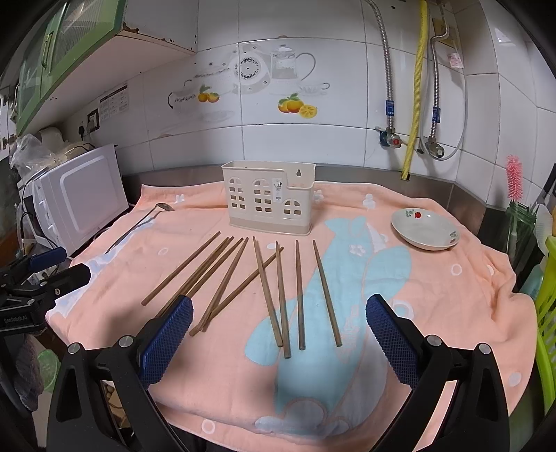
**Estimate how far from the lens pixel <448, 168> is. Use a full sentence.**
The distance between the lens and pixel <448, 168> is 46.8 cm.

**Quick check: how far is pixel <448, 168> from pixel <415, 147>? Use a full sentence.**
The straight-line distance between pixel <448, 168> and pixel <415, 147> is 13.9 cm.

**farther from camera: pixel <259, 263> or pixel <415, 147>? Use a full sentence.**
As for pixel <259, 263> and pixel <415, 147>, the farther away is pixel <415, 147>.

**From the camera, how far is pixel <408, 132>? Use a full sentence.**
Seen from the camera, pixel <408, 132> lies at a depth of 44.7 cm.

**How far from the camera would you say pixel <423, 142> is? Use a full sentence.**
In camera coordinates, pixel <423, 142> has a depth of 42.8 cm.

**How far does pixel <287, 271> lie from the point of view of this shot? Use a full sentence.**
From the lens, pixel <287, 271> is about 36.5 cm away.

